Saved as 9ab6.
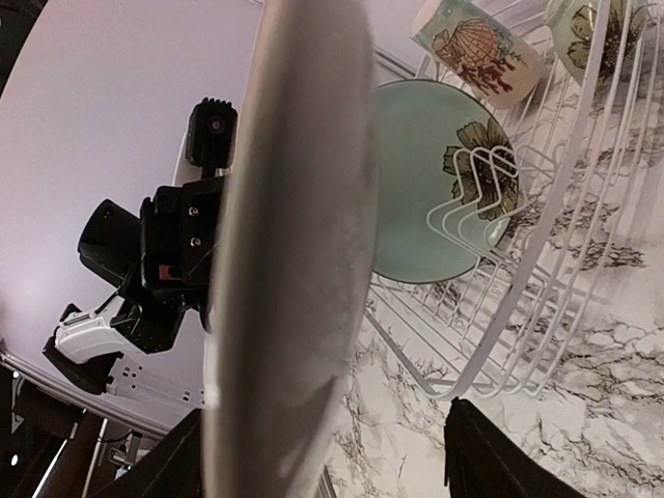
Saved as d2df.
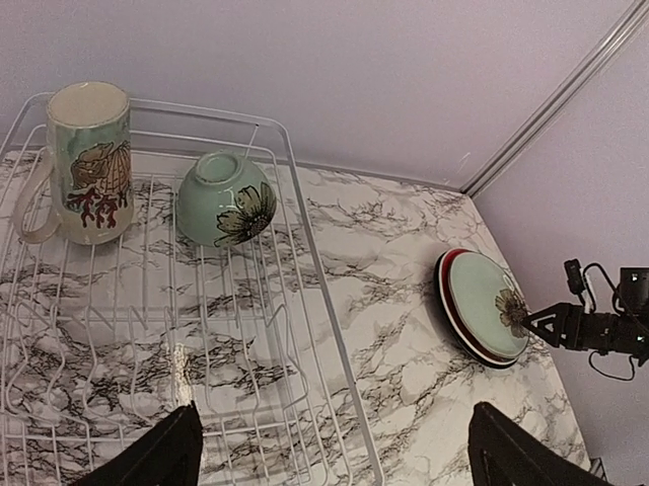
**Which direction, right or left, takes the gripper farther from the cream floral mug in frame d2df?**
right

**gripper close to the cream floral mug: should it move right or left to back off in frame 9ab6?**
left

